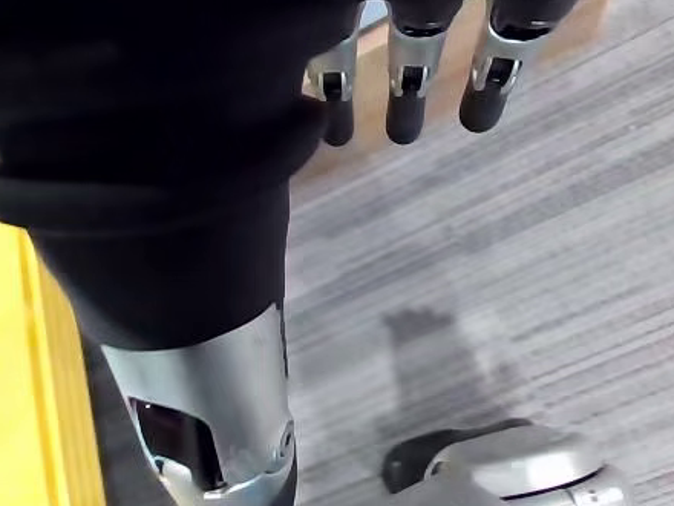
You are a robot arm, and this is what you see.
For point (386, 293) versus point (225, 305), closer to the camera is point (225, 305).
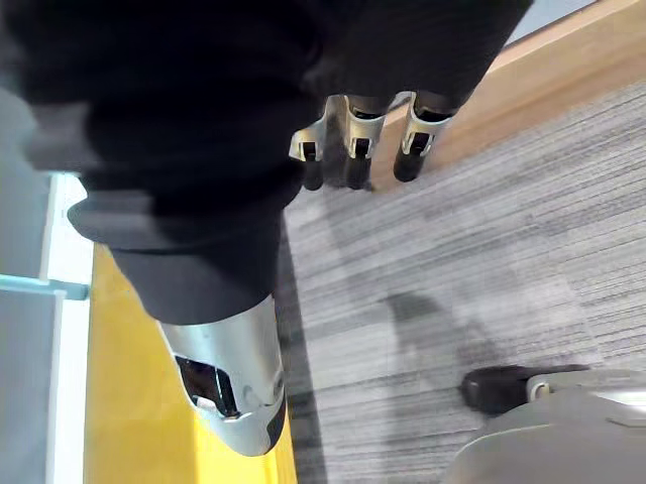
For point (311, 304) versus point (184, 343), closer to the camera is point (184, 343).
